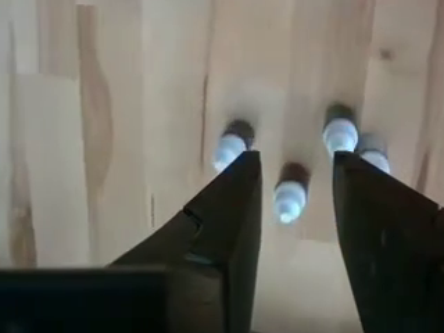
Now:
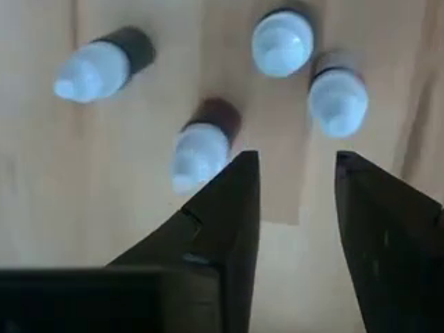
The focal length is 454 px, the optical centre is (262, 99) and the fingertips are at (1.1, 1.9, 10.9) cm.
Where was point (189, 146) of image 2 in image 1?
[285, 196]
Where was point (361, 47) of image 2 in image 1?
[384, 134]
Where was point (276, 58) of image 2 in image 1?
[335, 144]
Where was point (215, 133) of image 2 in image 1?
[299, 187]
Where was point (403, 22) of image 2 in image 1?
[409, 119]
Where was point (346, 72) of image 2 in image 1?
[376, 152]
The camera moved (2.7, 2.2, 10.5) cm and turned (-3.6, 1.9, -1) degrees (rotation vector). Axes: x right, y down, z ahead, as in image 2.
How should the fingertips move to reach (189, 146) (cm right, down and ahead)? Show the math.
Match in image 1: (285, 196)
Lens distortion: small
With the camera's turn undone = (285, 196) rotated by (3.6, -1.9, 1) degrees = (268, 167)
Shift in x = 268 - 189 = 79 px
Pixels from centre = 268 - 262 = 6 px
Depth = (focal length * move right - pixels from centre * move ahead) / shift = (454 * 2.7 - 6 * 10.5) / 79 = (1225.8 - 63) / 79 = 1162.8 / 79 = 14.7 cm
Right of the camera = (x - centre x) * depth / focal length = (189 - 262) * 14.7 / 454 = -2.4 cm
Down from the camera = (y - centre y) * depth / focal length = (146 - 99) * 14.7 / 454 = 1.5 cm
From the fingertips = (right, down, depth) - fingertips = (-2.4, 1.5, 14.7) - (1.1, 1.9, 10.9) = (-3.5, -0.4, 3.8) cm
If I closed now, would that point be between the fingertips? no
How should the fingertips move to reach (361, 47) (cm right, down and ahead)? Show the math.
Match in image 1: (384, 134)
Lens distortion: small
With the camera's turn undone = (384, 134) rotated by (3.6, -1.9, 1) degrees = (367, 107)
Shift in y = 107 - 47 = 60 px
Pixels from centre = 107 - 99 = 8 px
Depth = (focal length * move down - pixels from centre * move ahead) / shift = (454 * 2.2 - 8 * 10.5) / 60 = (998.8 - 84) / 60 = 914.8 / 60 = 15.2 cm
Right of the camera = (x - centre x) * depth / focal length = (361 - 262) * 15.2 / 454 = 3.3 cm
Down from the camera = (y - centre y) * depth / focal length = (47 - 99) * 15.2 / 454 = -1.7 cm
From the fingertips = (right, down, depth) - fingertips = (3.3, -1.7, 15.2) - (1.1, 1.9, 10.9) = (2.2, -3.6, 4.3) cm
If I closed now, would that point be between the fingertips? no
